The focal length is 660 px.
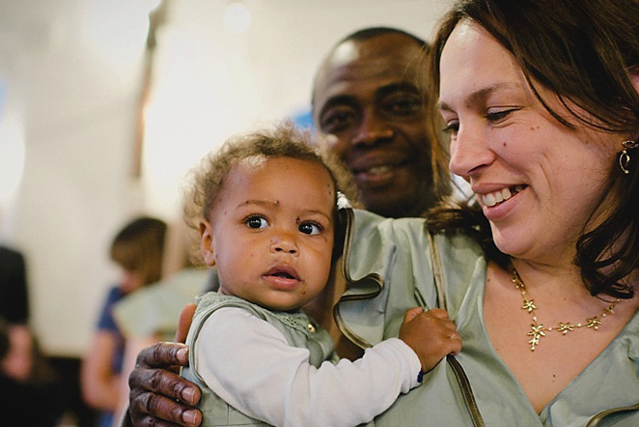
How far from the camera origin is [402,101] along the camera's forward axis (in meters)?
2.21

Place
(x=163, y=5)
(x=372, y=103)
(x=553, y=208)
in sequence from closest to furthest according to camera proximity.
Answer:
(x=553, y=208)
(x=372, y=103)
(x=163, y=5)

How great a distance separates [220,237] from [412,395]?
1.72 ft

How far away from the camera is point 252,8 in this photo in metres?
5.71

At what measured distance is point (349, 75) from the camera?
2.22 m

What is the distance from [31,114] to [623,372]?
5382mm

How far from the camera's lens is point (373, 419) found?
1245mm

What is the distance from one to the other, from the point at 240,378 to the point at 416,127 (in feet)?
4.10

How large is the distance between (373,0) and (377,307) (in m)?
4.95

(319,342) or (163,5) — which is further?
(163,5)

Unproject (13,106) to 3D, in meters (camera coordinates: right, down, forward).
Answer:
(-2.62, -0.91, 5.63)

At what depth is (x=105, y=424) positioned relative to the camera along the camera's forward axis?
468 centimetres

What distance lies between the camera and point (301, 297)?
137 cm

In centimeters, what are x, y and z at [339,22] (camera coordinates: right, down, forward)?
(17, -167, 579)

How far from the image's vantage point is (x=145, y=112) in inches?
210

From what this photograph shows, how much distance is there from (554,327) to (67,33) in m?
5.35

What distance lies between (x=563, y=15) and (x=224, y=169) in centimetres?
78

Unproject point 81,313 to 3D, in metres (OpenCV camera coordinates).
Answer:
(-1.96, 0.82, 5.38)

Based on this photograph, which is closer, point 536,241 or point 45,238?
point 536,241

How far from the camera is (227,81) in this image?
5.57 m

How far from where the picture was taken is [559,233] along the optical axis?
131 centimetres

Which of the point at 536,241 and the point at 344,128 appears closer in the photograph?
the point at 536,241

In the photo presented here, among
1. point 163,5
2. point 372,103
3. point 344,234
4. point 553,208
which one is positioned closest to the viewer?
point 553,208
